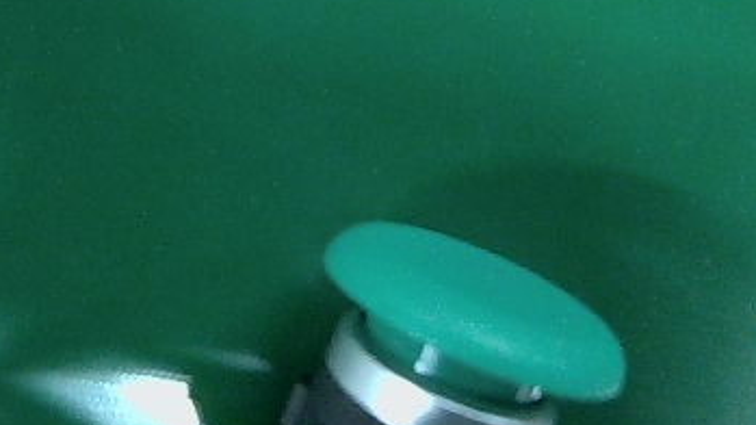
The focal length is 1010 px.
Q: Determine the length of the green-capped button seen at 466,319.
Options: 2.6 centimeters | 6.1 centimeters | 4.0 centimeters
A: 4.0 centimeters
